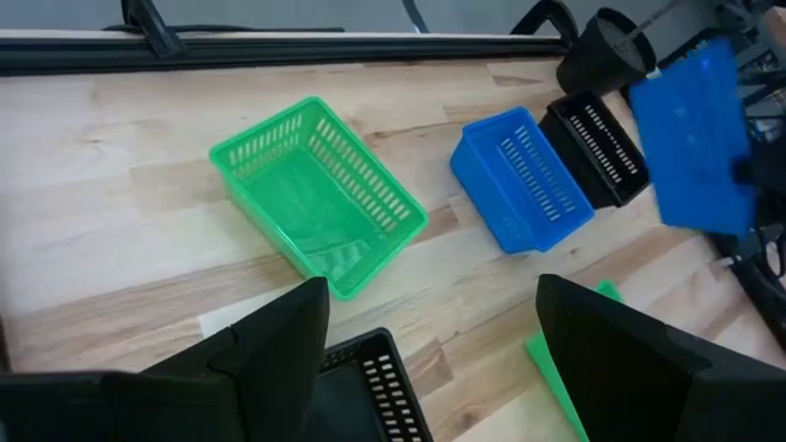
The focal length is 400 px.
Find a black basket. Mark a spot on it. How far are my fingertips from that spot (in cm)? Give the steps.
Where the fingertips would meet: pixel (433, 294), depth ≈ 11.0 cm
Black basket: pixel (585, 117), depth ≈ 55.5 cm
Ahead = object depth − fingertip depth = 55.5 − 11.0 = 44.5 cm
Right of the fingertips ≈ 25.4 cm
Down from the fingertips ≈ -17.0 cm
Total distance = √(ahead² + right² + down²) = √(44.5² + 25.4² + (-17.0)²) = 54.0 cm
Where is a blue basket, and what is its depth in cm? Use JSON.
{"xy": [522, 189], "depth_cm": 49.8}
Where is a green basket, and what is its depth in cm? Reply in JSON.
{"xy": [312, 186], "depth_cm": 37.7}
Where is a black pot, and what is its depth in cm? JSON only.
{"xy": [598, 68], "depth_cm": 57.2}
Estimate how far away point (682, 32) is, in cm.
300.6
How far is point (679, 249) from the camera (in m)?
0.60
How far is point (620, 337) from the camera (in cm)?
7.2
